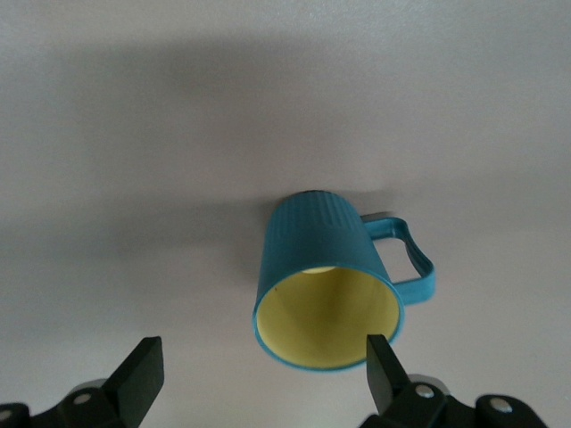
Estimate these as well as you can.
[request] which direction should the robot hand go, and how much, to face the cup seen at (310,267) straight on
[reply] 0.9 inches right, 1.3 inches up
